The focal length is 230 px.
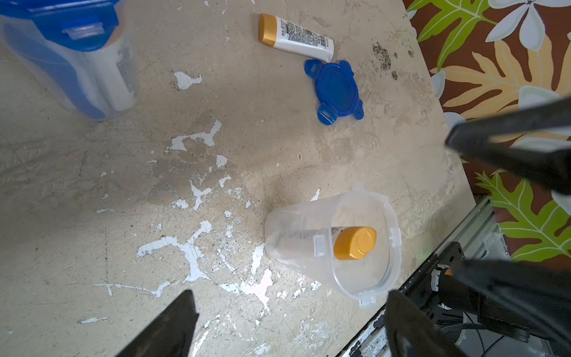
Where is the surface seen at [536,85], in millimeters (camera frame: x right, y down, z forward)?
(500, -174, 435)

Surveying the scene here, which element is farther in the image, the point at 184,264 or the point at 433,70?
the point at 433,70

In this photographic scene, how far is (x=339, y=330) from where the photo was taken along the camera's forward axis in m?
0.313

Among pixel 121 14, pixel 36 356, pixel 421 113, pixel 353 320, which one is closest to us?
pixel 121 14

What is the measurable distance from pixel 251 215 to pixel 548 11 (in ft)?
2.051

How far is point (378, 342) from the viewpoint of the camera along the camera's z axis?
1.108ft

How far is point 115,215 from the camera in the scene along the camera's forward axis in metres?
0.221

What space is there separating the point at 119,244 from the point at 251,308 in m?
0.151

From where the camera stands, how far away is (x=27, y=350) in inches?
7.23

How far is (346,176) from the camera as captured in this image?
36.1 cm

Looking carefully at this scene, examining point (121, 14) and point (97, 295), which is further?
point (97, 295)

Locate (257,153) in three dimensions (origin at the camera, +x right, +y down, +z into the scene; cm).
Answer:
(-3.6, -3.1, 29.8)

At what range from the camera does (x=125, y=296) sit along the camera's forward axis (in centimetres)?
21.5

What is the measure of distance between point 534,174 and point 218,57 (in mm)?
315

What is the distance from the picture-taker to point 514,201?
523 millimetres

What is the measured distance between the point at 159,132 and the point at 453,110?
661 millimetres

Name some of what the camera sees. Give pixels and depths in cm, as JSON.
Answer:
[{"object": "gold-capped bottle", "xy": [354, 243], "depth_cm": 19.3}]

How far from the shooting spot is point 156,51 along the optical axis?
0.854ft
